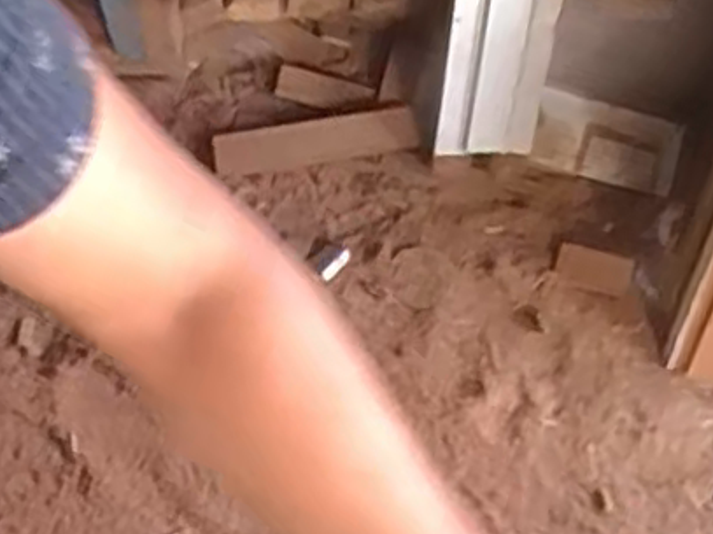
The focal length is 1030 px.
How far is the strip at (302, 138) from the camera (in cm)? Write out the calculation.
Edge pixels: (212, 160), (418, 125)
Physical size ≈ 33.9 cm
Apparent size = sqrt((418 - 212)^2 + (160 - 125)^2) = 209 px
Depth = focal length * physical size / apparent size = 1030 * 33.9 / 209 = 167.1 cm
